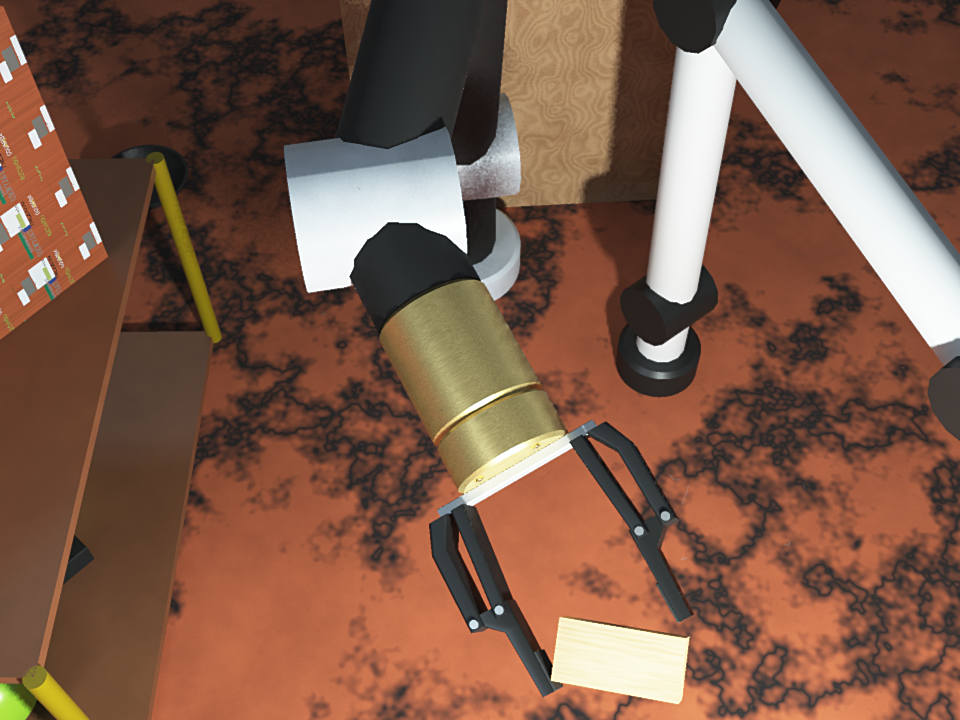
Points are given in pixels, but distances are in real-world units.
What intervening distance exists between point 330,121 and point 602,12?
0.361 m

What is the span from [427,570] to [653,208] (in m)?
0.436

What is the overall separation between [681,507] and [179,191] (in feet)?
1.851

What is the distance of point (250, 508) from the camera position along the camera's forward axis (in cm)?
90.7

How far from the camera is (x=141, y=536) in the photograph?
34.75 inches

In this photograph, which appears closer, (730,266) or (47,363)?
(47,363)

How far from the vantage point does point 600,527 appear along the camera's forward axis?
89.3 centimetres

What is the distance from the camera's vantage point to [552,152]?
3.425 ft

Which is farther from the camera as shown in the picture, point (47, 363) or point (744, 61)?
point (47, 363)

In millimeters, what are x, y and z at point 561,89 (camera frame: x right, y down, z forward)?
(71, -236, 984)

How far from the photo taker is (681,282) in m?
0.863

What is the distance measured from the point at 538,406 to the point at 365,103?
19.5cm

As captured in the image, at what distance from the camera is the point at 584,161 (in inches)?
41.56

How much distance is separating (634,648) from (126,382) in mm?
577

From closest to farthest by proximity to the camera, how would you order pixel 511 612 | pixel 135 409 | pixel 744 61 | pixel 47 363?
pixel 511 612
pixel 744 61
pixel 47 363
pixel 135 409

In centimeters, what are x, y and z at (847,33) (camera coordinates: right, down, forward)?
(40.7, -36.2, 124.8)

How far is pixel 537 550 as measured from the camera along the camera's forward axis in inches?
34.73

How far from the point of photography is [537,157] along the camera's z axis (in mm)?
1048

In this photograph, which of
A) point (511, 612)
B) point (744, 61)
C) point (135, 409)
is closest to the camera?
point (511, 612)

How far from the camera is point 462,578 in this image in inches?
22.93

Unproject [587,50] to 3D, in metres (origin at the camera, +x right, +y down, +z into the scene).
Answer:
(0.091, -0.261, 0.951)

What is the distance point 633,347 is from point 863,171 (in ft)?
1.164
